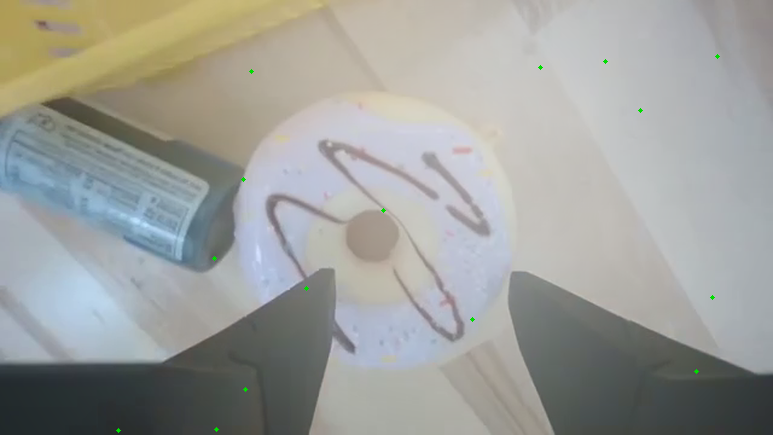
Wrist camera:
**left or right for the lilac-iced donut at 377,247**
Left

